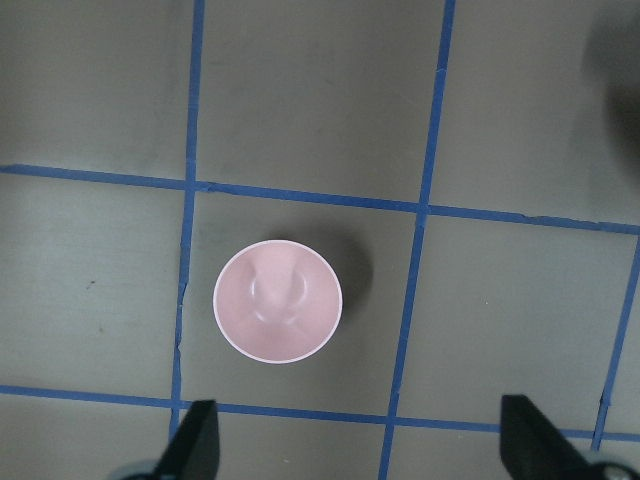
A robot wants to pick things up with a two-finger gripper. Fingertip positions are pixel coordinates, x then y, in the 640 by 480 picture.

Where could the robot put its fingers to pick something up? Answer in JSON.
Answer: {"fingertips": [[299, 298], [348, 308]]}

